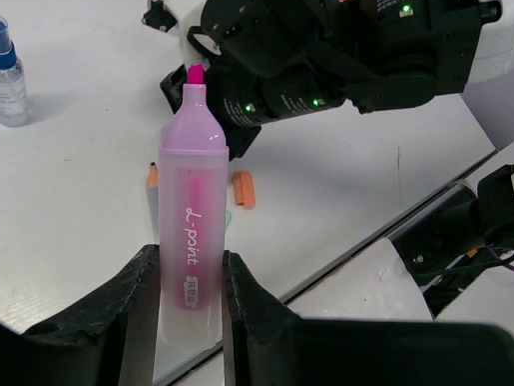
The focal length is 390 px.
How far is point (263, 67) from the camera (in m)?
0.27
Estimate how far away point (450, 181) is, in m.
0.61
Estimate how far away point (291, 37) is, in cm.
25.0
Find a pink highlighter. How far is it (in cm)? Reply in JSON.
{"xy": [193, 150], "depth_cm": 12.2}
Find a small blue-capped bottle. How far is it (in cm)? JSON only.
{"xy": [2, 64], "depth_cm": 31.8}
